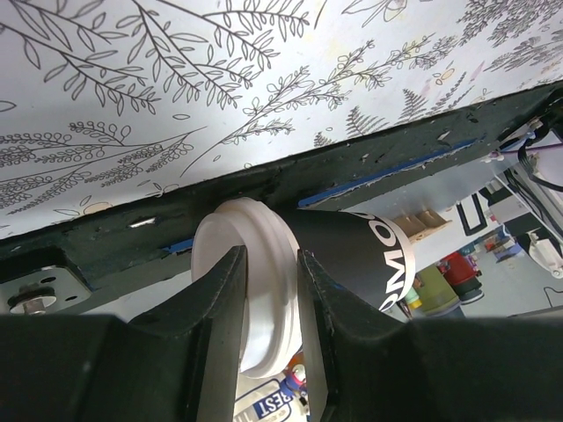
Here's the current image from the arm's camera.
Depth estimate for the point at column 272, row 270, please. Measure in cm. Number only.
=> 14.7
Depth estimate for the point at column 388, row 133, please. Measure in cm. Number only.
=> 21.7
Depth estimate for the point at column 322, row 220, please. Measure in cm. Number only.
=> 18.7
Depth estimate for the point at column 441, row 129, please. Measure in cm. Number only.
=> 26.1
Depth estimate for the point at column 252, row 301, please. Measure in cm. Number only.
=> 14.9
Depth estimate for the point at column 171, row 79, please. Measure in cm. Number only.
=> 9.4
